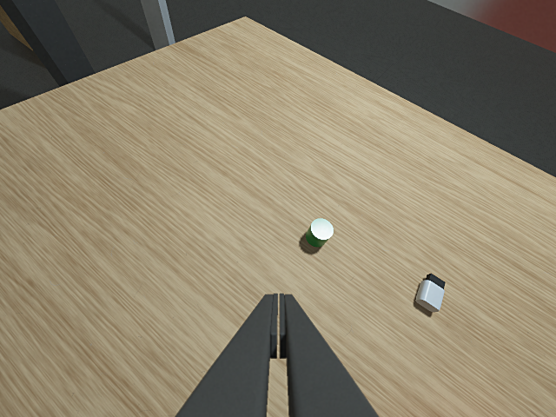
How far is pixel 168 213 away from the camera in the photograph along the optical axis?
12.10 inches

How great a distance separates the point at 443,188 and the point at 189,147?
1.468 ft

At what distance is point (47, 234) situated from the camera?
272mm

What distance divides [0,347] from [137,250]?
0.138 m

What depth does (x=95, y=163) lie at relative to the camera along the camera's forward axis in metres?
0.331

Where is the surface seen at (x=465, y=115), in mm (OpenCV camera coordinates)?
(1517, -750, 1820)

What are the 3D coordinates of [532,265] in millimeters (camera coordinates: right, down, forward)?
(392, 88, 346)

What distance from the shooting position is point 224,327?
0.249 m

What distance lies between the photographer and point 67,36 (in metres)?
0.799

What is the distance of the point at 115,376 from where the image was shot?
217mm

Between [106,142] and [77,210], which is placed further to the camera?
[106,142]

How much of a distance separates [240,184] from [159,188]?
115 mm

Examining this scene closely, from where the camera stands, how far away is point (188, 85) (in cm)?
44.8

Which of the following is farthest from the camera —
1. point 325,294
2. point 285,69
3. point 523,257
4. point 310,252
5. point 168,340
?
point 285,69

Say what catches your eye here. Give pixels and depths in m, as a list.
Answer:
- cylinder (319,232): 0.292 m
- plug (431,293): 0.284 m

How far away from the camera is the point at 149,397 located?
0.697ft

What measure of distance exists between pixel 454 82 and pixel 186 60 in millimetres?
2578

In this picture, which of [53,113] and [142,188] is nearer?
[142,188]
